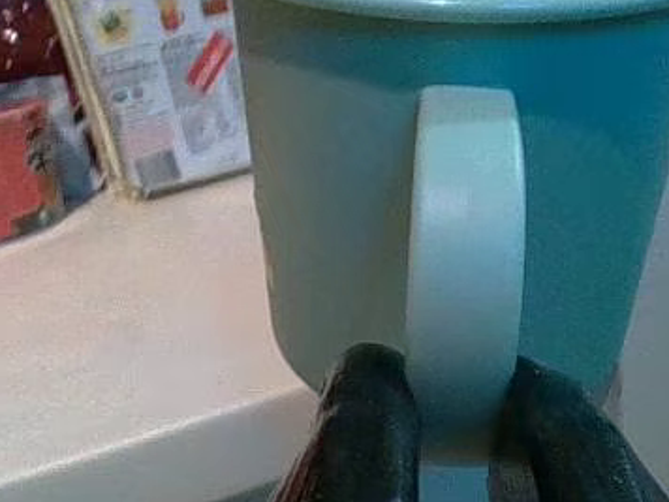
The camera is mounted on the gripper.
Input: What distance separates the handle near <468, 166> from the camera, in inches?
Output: 3.5 inches
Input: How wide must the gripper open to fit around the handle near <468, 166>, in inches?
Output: 0.5 inches
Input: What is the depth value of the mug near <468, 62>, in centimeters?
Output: 9.9 centimeters
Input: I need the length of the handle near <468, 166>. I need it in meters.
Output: 0.047 meters
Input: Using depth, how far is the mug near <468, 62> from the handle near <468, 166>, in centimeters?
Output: 1.9 centimeters
